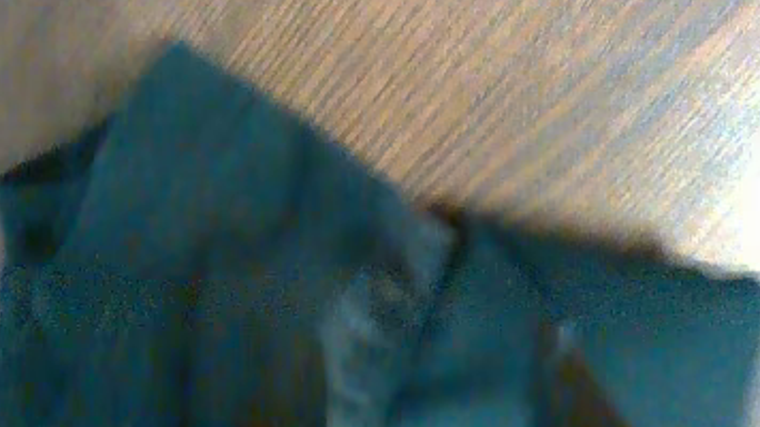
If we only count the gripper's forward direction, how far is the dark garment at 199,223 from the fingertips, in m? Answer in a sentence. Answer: The forward distance from the fingertips along the gripper's pointing direction to the dark garment at 199,223 is 0.071 m.
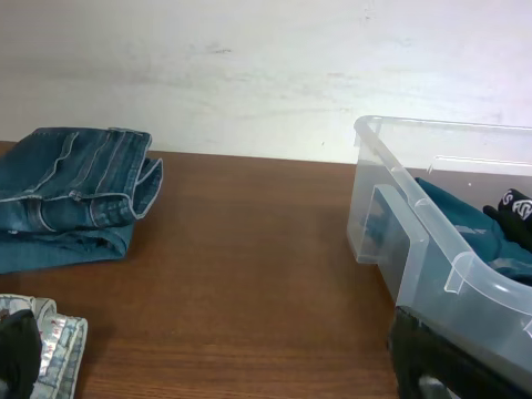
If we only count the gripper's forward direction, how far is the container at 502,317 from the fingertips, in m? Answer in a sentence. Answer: The forward distance from the fingertips along the gripper's pointing direction to the container at 502,317 is 0.062 m.
